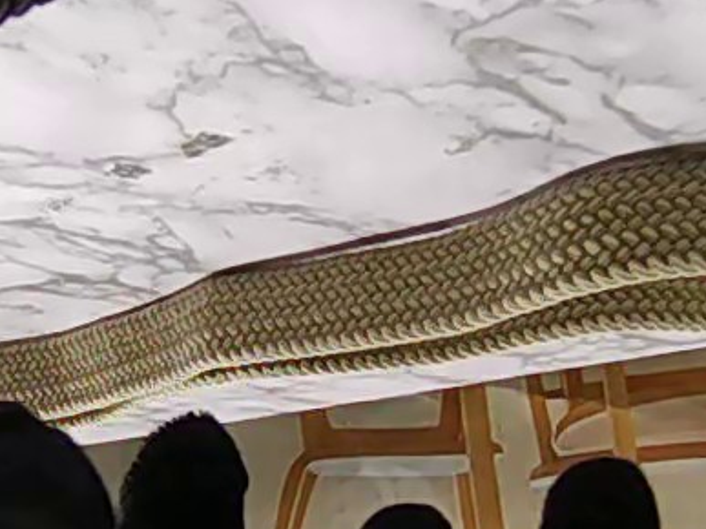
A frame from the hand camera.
farther from viewpoint pixel (132,391) vs the tan belt at (568,263):
pixel (132,391)
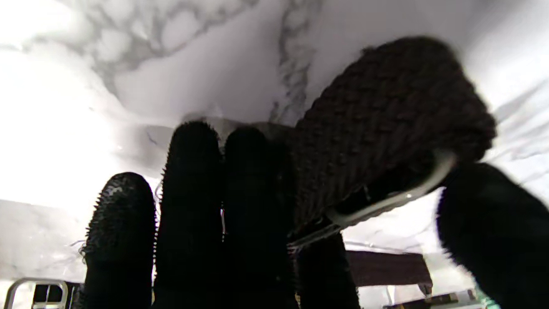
farther from viewpoint pixel (375,239) vs pixel (422,57):
pixel (375,239)
